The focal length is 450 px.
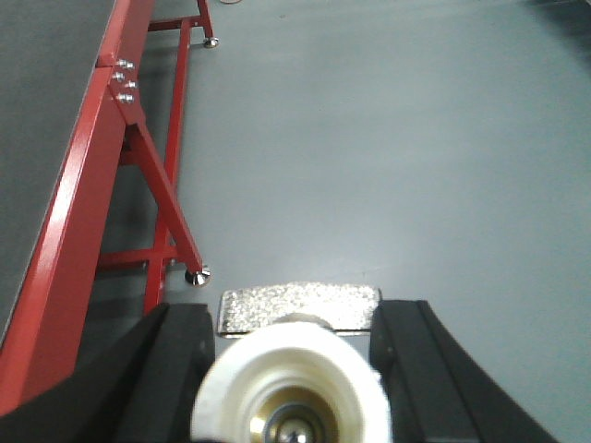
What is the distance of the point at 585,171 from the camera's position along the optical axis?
5.027 ft

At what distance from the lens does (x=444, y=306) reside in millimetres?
1250

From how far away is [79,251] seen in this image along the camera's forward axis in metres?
0.61

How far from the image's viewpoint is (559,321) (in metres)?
1.20

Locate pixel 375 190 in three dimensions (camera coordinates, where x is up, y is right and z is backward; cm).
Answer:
(3.6, 30.5, -153.5)

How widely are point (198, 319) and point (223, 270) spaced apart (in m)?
1.25

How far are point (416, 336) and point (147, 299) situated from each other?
4.111 feet

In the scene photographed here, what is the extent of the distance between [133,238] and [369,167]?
0.83 m

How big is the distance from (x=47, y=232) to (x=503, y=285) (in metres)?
1.17

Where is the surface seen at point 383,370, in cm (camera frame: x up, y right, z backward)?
(-4.6, 2.7, -12.4)

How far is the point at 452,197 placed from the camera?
4.907 feet

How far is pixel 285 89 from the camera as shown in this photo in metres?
1.91

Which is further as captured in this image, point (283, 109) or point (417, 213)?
point (283, 109)

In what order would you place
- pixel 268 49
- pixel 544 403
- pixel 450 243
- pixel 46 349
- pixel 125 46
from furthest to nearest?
1. pixel 268 49
2. pixel 450 243
3. pixel 544 403
4. pixel 125 46
5. pixel 46 349

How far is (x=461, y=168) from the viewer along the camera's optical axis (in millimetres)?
1575

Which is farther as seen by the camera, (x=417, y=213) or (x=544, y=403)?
(x=417, y=213)

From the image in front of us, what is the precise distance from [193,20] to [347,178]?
116.1 cm

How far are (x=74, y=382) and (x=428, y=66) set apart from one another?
2053 millimetres

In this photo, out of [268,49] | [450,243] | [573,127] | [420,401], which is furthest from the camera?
[268,49]

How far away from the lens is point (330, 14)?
7.424 feet

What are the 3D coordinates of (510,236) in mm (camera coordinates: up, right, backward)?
(-107, 679, -1384)

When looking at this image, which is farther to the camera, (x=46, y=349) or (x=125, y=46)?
(x=125, y=46)

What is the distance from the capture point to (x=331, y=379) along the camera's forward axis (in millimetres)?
111
